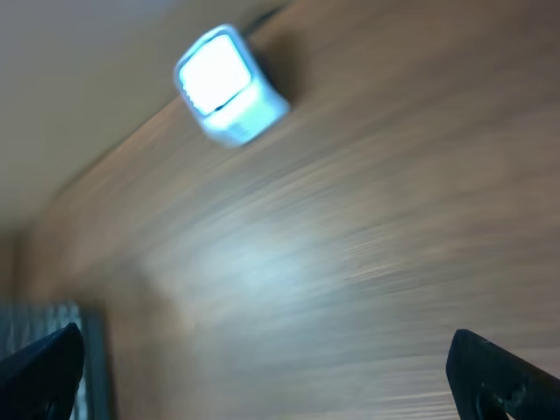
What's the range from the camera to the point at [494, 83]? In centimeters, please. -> 36.3cm or so.
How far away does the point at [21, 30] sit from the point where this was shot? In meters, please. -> Depth: 0.455m.
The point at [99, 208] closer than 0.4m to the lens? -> No.
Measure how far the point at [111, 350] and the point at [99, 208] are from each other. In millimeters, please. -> Straight line: 276mm.
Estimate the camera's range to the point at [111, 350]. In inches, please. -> Close to 26.3in.
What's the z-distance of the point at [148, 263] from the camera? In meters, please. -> 0.634m, roughly.
